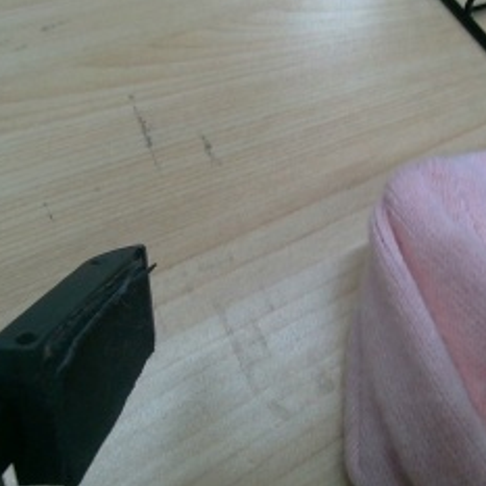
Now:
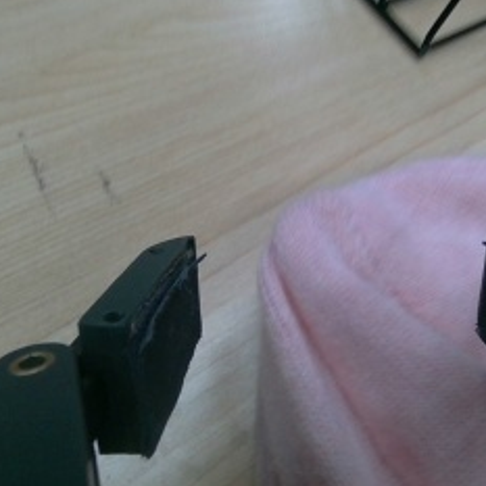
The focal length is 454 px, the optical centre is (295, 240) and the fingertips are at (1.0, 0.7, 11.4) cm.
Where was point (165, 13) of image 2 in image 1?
[265, 3]
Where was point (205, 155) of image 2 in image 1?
[299, 130]
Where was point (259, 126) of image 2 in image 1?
[349, 109]
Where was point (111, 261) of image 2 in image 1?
[210, 216]
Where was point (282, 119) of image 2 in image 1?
[371, 106]
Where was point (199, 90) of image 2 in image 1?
[294, 73]
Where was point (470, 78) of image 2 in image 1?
out of view
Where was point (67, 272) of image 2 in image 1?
[170, 221]
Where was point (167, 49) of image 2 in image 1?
[266, 34]
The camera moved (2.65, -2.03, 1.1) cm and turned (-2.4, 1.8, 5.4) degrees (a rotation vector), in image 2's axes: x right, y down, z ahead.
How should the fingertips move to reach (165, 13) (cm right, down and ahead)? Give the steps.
Same point in image 1: (265, 3)
Lens distortion: small
With the camera's turn undone = (265, 3) rotated by (2.4, -1.8, -5.4) degrees = (226, -18)
Disparity in x = 226 - 165 = 61 px
Pixels from centre = 226 - 295 = -69 px
Depth = (focal length * move right - pixels from centre * move ahead) / disparity = (454 * 2.65 - (-69) * 1.1) / 61 = (1203.1 - (-75.9)) / 61 = 1279 / 61 = 21.0 cm
Right of the camera = (x - centre x) * depth / focal length = (165 - 295) * 21.0 / 454 = -6.0 cm
Down from the camera = (y - centre y) * depth / focal length = (13 - 240) * 21.0 / 454 = -10.5 cm
Offset = (right, down, depth) - fingertips = (-6.0, -10.5, 21.0) - (1.0, 0.7, 11.4) = (-7.0, -11.2, 9.6) cm
Would closing now pinch that exact spot? no
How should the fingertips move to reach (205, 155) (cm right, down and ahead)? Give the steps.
Same point in image 1: (299, 130)
Lens distortion: small
With the camera's turn undone = (299, 130) rotated by (2.4, -1.8, -5.4) degrees = (273, 110)
Disparity in x = 273 - 205 = 68 px
Pixels from centre = 273 - 295 = -22 px
Depth = (focal length * move right - pixels from centre * move ahead) / disparity = (454 * 2.65 - (-22) * 1.1) / 68 = (1203.1 - (-24.2)) / 68 = 1227.3 / 68 = 18.0 cm
Right of the camera = (x - centre x) * depth / focal length = (205 - 295) * 18.0 / 454 = -3.6 cm
Down from the camera = (y - centre y) * depth / focal length = (155 - 240) * 18.0 / 454 = -3.4 cm
Offset = (right, down, depth) - fingertips = (-3.6, -3.4, 18.0) - (1.0, 0.7, 11.4) = (-4.6, -4.1, 6.6) cm
Would closing now pinch that exact spot? no
